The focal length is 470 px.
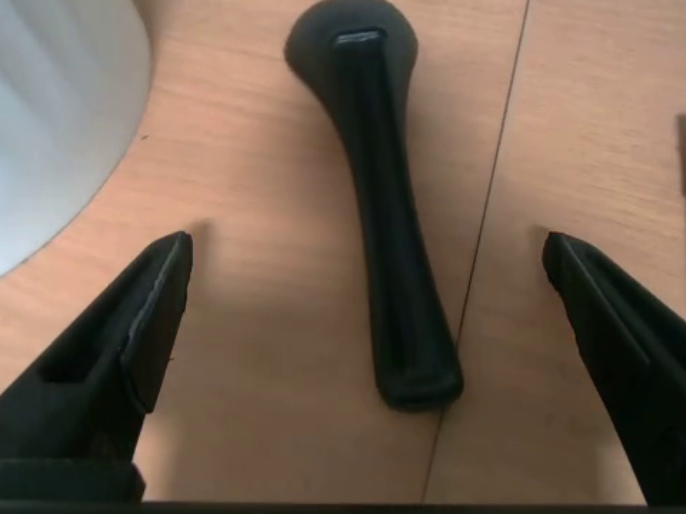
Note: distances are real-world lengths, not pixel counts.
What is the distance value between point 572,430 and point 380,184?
0.286 ft

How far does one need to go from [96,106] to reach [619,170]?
173 mm

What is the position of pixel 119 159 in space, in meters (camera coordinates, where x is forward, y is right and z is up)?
(0.162, -0.079, 0.035)

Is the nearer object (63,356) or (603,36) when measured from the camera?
(63,356)

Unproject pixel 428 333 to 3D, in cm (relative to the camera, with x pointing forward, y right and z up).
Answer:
(12.6, 2.3, -2.1)

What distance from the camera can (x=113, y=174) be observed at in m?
0.162

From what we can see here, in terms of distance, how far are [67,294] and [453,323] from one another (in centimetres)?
12.1

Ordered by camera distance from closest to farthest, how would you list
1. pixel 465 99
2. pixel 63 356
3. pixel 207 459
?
pixel 63 356 < pixel 207 459 < pixel 465 99

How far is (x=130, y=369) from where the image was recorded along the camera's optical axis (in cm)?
8.1

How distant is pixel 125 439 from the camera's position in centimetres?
8.1

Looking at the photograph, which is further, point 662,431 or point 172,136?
point 172,136

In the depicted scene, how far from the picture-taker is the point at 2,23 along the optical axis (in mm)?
111

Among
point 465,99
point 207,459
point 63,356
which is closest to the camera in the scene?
point 63,356

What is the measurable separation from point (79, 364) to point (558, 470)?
0.382 ft

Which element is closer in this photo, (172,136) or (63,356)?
(63,356)

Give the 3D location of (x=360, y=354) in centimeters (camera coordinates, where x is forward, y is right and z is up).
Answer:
(13.7, 0.5, -2.9)

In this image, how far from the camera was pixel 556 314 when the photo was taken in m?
0.139

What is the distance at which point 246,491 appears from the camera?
0.400 feet

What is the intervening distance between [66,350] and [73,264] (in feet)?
0.272

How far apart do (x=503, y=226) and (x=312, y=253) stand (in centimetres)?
6.3

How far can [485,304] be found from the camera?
14.2cm

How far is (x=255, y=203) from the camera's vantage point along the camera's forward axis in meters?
0.159

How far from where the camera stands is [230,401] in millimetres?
132
